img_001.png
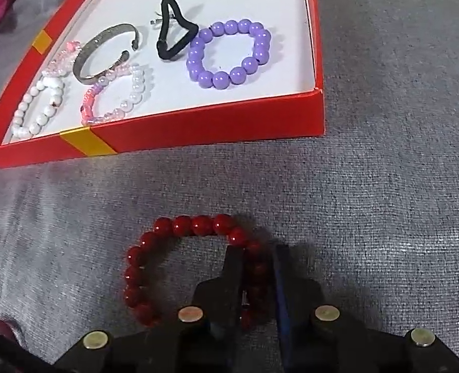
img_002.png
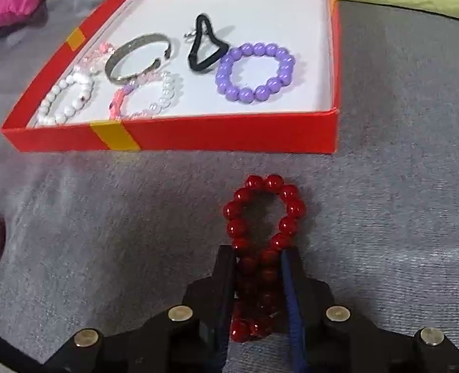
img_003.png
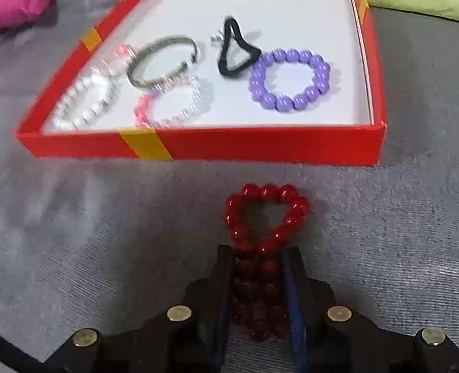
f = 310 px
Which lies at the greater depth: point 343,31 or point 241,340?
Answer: Point 343,31
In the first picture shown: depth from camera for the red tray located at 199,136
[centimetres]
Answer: Approximately 15.3 centimetres
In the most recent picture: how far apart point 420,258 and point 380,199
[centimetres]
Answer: Approximately 3.7 centimetres
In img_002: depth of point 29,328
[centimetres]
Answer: Approximately 13.3 centimetres
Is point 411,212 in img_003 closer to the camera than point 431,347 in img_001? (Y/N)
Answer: N
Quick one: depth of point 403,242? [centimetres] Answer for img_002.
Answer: Approximately 12.5 centimetres
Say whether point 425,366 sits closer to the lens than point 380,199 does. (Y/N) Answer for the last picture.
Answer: Y
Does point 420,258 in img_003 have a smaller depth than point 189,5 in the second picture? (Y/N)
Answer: Y
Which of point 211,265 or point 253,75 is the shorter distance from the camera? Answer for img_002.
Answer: Point 211,265
